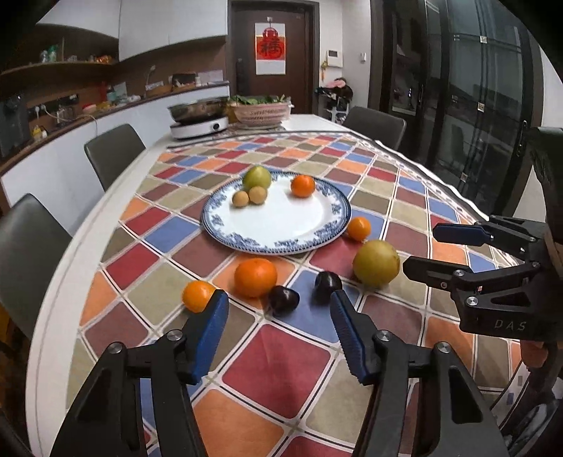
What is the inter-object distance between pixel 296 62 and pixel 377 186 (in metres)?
2.388

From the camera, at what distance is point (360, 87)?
5.452 feet

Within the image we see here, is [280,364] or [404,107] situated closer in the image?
[280,364]

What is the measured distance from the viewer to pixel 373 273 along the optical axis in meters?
0.192

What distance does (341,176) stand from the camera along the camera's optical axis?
16.85 inches

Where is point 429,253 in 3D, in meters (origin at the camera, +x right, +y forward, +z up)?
(0.212, 0.251, -0.021)

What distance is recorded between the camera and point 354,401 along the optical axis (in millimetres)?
128

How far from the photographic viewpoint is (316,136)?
2.281 ft

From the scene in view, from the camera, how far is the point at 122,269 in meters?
0.233

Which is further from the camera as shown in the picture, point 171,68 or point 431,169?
point 171,68

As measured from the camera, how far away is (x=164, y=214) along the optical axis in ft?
1.079

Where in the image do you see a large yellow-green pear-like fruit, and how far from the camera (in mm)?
(375, 263), 191 mm

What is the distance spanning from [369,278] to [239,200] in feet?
0.706

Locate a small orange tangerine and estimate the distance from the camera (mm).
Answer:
(303, 185), 336 mm

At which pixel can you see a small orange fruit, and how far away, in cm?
(358, 229), 25.9 cm

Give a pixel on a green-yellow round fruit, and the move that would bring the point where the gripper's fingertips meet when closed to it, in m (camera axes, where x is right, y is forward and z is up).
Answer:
(257, 178), offset (-0.034, 0.204, 0.131)

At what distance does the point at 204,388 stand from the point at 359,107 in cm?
113.6

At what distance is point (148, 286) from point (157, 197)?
230 mm

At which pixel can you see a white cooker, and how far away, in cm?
(199, 129), 69.9 cm

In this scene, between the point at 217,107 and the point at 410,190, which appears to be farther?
the point at 217,107

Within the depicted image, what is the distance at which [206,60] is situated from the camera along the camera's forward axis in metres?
1.495

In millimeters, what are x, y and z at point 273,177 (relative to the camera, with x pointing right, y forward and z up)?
(-10, 395, 115)
